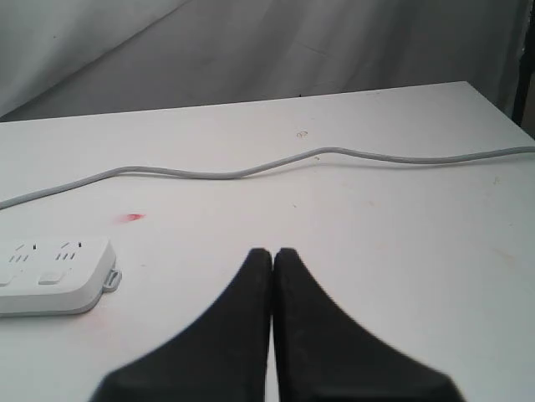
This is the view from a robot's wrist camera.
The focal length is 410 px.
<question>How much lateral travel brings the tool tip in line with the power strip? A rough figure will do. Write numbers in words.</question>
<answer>left: eighteen centimetres</answer>
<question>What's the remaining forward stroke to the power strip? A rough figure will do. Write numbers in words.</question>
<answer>nineteen centimetres</answer>
